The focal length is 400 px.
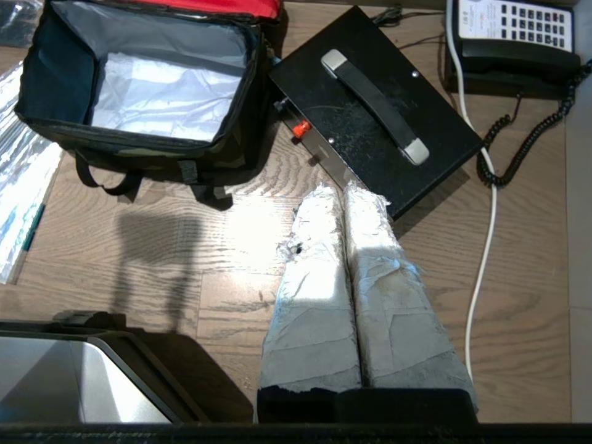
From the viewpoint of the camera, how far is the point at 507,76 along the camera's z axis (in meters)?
0.65

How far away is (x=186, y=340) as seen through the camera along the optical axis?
2.146 ft

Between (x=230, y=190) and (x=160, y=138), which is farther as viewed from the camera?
(x=230, y=190)

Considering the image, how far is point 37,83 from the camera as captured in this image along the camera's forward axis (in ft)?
1.86

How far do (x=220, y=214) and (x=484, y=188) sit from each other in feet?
1.49

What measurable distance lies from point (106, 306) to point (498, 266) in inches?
25.88

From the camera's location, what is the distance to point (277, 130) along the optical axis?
0.70 m

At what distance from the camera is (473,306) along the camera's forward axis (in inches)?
25.46

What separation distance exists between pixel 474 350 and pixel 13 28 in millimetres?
991

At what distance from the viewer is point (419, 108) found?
1.782 ft

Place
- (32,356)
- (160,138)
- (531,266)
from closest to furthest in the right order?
(32,356) → (160,138) → (531,266)

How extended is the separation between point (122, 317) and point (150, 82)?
0.41 m

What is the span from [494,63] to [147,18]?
0.55m

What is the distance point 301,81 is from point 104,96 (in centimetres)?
38.1

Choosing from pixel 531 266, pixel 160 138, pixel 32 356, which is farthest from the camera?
pixel 531 266

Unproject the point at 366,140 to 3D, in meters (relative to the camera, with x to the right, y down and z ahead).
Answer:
(0.097, -0.111, 0.542)

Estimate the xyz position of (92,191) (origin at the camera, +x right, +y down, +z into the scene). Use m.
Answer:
(-0.350, -0.052, 0.691)

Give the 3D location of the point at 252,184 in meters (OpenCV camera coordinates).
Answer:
(-0.075, -0.065, 0.688)

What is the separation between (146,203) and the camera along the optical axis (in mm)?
688

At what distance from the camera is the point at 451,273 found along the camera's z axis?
0.66m

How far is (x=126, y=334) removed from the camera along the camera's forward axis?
1.551ft

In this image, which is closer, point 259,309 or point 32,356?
point 32,356

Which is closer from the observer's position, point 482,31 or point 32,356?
point 32,356
